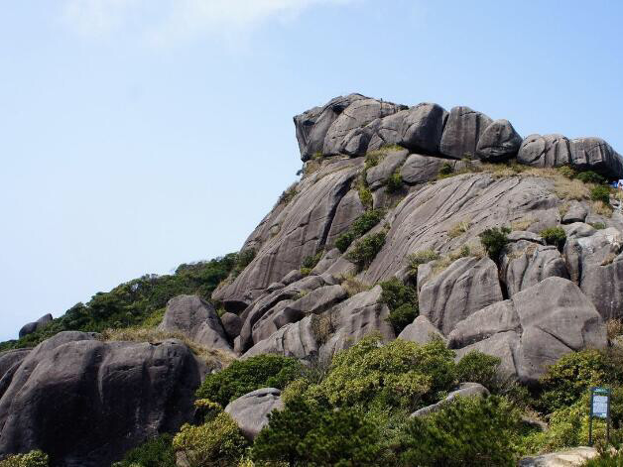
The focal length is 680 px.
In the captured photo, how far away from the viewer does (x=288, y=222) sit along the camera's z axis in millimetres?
51801

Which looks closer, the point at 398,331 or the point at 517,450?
the point at 517,450

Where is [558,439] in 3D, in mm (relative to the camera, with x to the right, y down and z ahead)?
(7228, 6050, 19862)

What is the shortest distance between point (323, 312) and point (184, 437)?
1358cm

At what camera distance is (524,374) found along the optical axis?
23470 millimetres

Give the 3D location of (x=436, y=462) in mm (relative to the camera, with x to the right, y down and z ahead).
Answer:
(3031, 5534, 16422)

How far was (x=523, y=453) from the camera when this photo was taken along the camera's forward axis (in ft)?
57.5

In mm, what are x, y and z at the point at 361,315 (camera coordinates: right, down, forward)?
(2394, 3931, 32549)

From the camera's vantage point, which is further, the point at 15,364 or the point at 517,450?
the point at 15,364

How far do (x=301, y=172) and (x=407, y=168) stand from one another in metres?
14.2

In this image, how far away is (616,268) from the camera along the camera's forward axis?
2724cm

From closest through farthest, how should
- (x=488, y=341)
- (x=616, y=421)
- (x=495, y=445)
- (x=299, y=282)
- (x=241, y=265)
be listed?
(x=495, y=445), (x=616, y=421), (x=488, y=341), (x=299, y=282), (x=241, y=265)

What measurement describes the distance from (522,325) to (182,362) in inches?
543

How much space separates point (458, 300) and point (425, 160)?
70.8 feet

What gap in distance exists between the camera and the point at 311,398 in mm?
24069

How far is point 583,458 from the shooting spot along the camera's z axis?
17.0 m

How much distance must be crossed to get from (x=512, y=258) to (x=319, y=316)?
10045mm

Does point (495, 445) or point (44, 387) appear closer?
point (495, 445)

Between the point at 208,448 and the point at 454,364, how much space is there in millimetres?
8778

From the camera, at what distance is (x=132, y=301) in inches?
2251

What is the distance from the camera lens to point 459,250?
110 ft

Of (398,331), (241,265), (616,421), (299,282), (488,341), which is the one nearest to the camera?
(616,421)

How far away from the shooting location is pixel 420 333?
1102 inches
